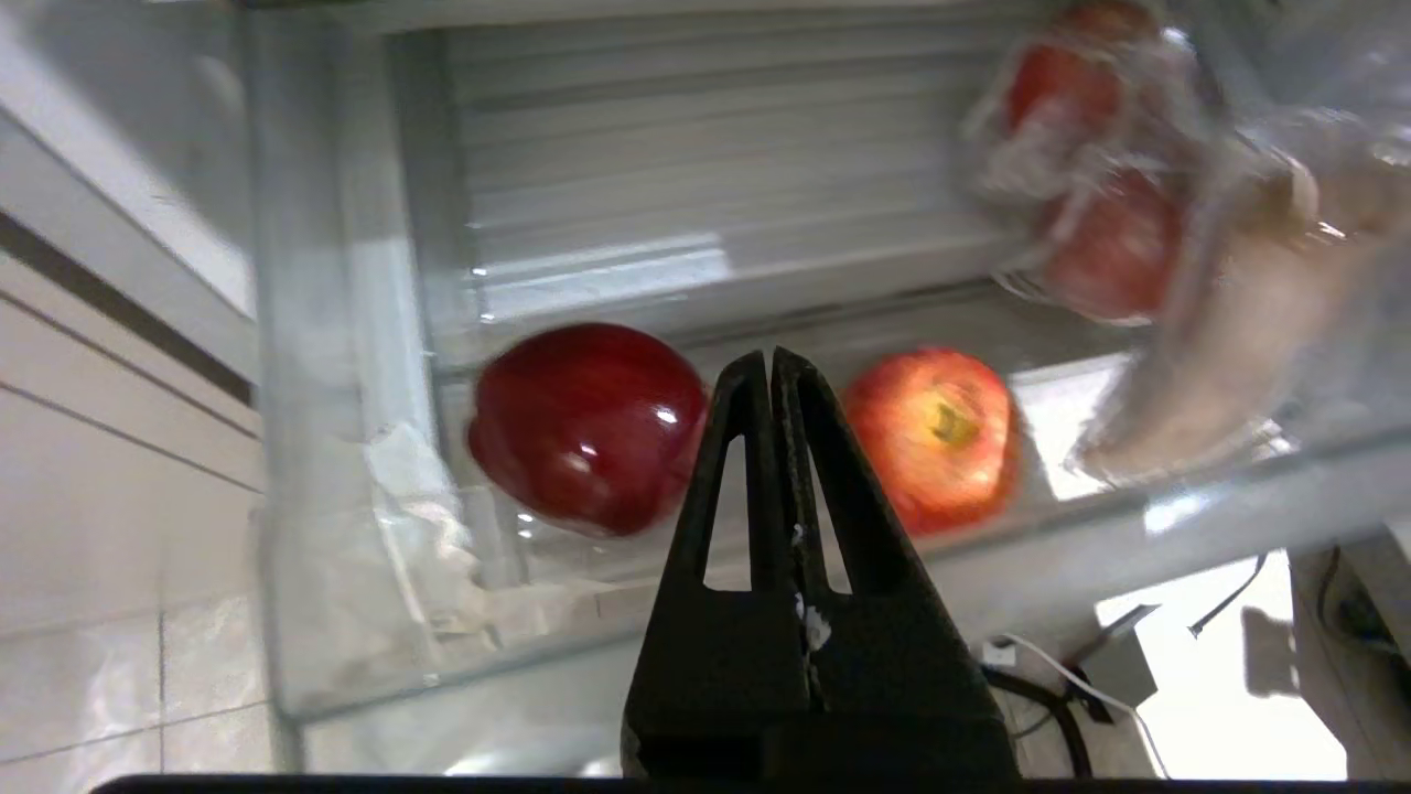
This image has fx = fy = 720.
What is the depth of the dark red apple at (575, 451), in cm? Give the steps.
Real size ≈ 7.4 cm
Edge pixels: (553, 523), (615, 325)
Apparent size = √((615 - 553)² + (523 - 325)²) = 207 px
Distance = focal length × real size / apparent size = 720 × 7.4 / 207 = 25.7 cm
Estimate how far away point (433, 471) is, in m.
0.25
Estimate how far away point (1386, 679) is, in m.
1.22
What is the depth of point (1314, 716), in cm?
118.2
